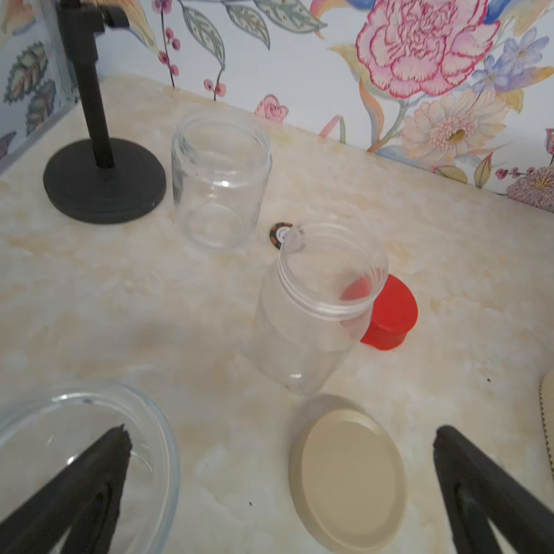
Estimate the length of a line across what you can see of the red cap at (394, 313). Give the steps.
Physical size ≈ 6.7 cm
Edge pixels: (379, 350), (406, 286)
Size in pixels = √((406 - 379)² + (350 - 286)²) = 69 px
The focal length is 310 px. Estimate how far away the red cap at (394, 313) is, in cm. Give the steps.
Distance from the camera = focal length × physical size / size in pixels = 310 × 6.7 / 69 = 30.1 cm
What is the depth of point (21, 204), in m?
0.29
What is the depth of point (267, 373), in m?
0.25
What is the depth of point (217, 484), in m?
0.21
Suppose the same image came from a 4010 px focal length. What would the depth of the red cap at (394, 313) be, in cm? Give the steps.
Distance from the camera = focal length × physical size / size in pixels = 4010 × 6.7 / 69 = 389.4 cm
